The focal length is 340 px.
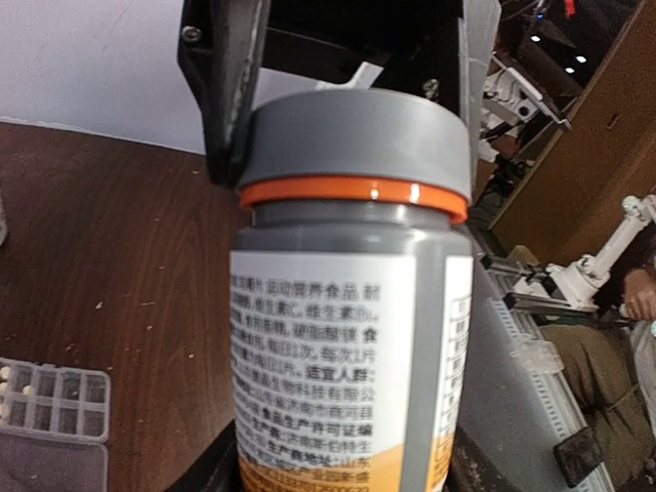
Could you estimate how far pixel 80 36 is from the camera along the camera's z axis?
16.55 inches

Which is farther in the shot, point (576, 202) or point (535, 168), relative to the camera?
point (535, 168)

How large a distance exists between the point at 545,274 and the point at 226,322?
0.82 metres

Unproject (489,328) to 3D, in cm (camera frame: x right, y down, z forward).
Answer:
(27.3, 12.9, 57.1)

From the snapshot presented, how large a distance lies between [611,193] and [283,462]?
2676mm

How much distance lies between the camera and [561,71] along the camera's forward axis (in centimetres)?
283.0

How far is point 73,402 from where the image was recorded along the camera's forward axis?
0.23 metres

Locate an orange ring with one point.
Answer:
[354,192]

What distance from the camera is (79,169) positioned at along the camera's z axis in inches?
16.95

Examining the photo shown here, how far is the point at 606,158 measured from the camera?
76.18 inches

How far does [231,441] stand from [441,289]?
0.06 meters

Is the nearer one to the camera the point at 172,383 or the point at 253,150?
the point at 253,150

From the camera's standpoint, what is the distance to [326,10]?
104mm

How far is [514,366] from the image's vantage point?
521 millimetres

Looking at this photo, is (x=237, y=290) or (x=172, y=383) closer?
(x=237, y=290)

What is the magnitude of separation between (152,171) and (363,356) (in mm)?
568

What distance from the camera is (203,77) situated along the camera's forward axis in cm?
8.7

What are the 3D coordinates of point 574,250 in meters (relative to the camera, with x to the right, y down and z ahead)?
(1.709, -0.045, 2.089)
